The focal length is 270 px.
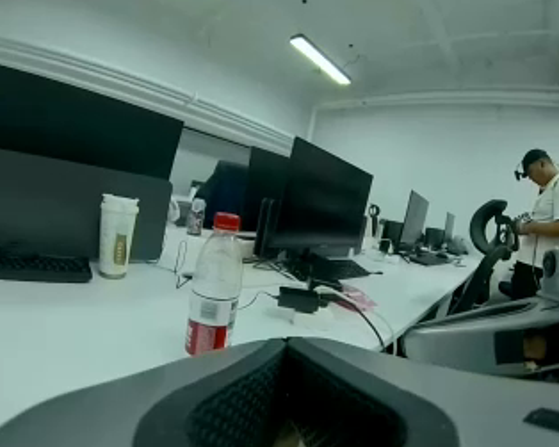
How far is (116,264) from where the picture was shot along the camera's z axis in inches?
22.75

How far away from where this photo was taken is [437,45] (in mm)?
3034

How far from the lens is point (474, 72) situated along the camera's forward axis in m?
3.149

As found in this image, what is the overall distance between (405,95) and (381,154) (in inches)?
40.41

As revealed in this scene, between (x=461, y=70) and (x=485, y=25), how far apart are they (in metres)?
0.956

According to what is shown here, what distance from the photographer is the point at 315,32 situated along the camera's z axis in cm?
337.2

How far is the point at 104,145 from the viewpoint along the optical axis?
706mm

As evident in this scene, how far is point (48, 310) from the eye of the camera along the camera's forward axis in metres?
0.376

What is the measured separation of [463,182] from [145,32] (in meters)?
4.693

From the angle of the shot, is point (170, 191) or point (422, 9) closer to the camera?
point (170, 191)

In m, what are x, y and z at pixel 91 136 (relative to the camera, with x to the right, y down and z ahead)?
(-0.553, -0.252, 0.673)

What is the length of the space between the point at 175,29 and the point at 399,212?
4.157 m

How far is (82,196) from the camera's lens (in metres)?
0.587

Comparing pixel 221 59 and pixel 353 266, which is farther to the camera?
pixel 221 59

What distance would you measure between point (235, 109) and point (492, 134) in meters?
3.755

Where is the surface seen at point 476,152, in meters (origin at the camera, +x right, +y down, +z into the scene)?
(2.803, -0.989, 3.257)

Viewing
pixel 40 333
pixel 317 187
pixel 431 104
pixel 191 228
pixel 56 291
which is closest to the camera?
pixel 40 333

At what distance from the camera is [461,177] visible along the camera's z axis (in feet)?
11.083

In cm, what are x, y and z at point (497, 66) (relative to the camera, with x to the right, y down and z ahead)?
(317.7, -223.8, 290.5)

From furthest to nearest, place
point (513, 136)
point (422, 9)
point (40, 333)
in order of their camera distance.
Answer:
point (513, 136) → point (422, 9) → point (40, 333)

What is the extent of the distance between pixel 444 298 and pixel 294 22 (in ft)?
12.510

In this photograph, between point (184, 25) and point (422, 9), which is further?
point (184, 25)

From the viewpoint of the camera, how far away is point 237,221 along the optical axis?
339 millimetres
